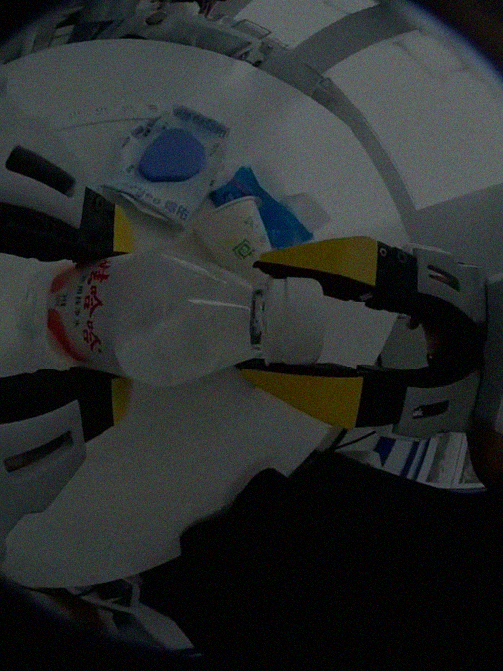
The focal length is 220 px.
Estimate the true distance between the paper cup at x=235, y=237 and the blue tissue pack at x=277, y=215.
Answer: approx. 9.9 centimetres
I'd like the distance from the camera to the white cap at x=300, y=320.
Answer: approx. 6.9 centimetres
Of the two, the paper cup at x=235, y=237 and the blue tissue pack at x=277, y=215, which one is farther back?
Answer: the blue tissue pack
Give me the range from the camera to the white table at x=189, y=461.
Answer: approx. 20.1 centimetres
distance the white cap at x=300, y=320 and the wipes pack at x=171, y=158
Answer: approx. 28.2 centimetres
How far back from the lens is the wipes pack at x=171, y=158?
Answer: approx. 22.1 centimetres
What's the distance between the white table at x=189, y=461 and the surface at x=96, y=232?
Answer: approx. 22.6 centimetres
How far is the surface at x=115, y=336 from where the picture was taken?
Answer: approx. 6.4 centimetres
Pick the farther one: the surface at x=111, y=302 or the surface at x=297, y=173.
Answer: the surface at x=297, y=173
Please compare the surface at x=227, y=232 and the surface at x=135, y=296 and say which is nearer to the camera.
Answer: the surface at x=135, y=296
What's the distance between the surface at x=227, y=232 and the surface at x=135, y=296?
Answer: approx. 14.9 centimetres
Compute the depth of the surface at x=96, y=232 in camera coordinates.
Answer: approx. 6.7 centimetres
